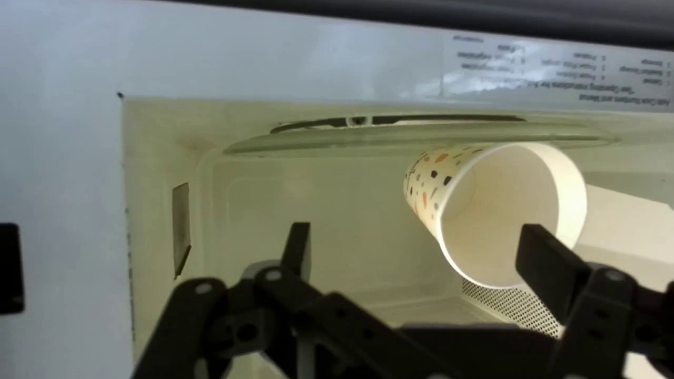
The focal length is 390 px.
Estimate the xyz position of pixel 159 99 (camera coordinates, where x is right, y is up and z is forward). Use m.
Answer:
(-0.057, 0.029, 0.122)

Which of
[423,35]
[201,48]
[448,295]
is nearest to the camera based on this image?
[201,48]

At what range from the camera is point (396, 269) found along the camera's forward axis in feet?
1.61

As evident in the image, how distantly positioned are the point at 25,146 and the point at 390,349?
4.52 inches

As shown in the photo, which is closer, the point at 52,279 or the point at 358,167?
the point at 52,279

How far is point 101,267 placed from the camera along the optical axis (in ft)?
0.39

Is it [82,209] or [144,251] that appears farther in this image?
[144,251]

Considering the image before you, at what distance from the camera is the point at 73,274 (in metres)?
0.12

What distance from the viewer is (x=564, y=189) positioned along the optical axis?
0.766 feet

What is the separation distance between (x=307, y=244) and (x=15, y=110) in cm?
9.8

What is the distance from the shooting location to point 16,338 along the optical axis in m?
0.11

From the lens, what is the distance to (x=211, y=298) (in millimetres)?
102

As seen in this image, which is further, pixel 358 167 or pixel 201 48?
pixel 358 167

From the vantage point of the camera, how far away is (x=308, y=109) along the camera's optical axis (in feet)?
0.48

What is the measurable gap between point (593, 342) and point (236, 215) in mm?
390

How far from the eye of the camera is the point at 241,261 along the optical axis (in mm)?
437

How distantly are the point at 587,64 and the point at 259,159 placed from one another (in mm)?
327

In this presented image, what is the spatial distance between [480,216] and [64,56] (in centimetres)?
27.4

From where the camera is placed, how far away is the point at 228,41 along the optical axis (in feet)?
0.41

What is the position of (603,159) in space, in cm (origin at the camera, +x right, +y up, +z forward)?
(21.3, 2.6, 31.4)

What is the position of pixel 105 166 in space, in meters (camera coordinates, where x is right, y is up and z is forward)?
(-0.071, 0.008, 0.117)

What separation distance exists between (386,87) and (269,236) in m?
0.33

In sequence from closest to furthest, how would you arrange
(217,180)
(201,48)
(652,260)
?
(201,48)
(652,260)
(217,180)
